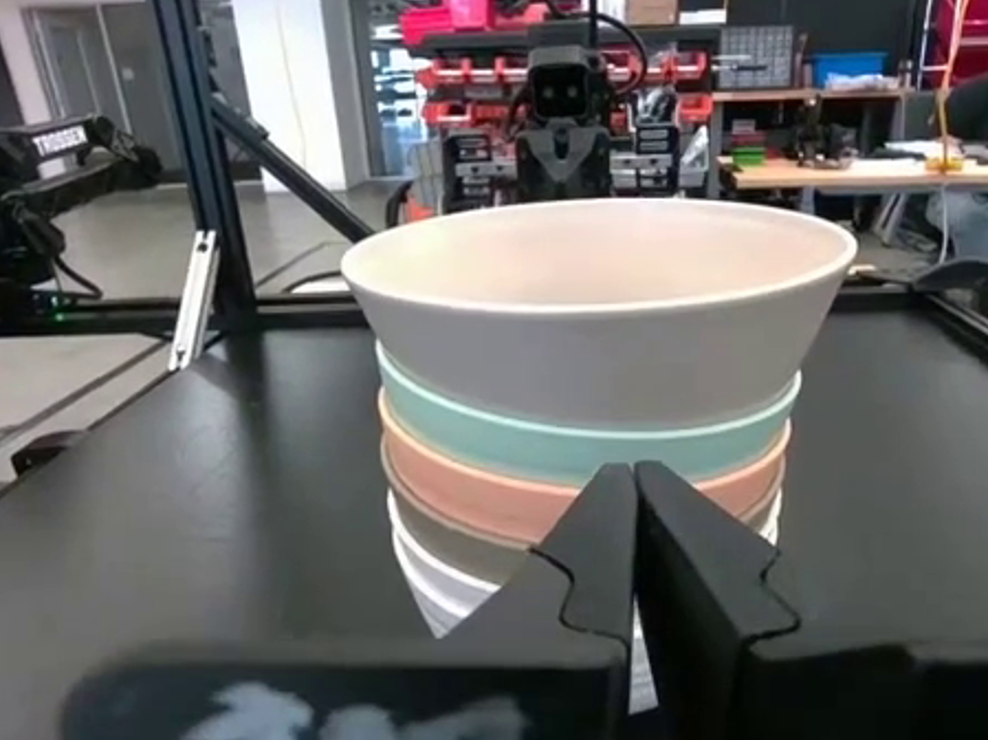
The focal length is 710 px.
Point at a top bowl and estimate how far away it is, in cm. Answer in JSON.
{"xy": [608, 313], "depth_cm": 17.7}
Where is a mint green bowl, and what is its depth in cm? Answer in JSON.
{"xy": [520, 450], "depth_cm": 20.4}
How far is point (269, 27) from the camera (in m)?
4.758
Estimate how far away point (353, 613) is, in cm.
34.9
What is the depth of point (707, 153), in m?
2.307
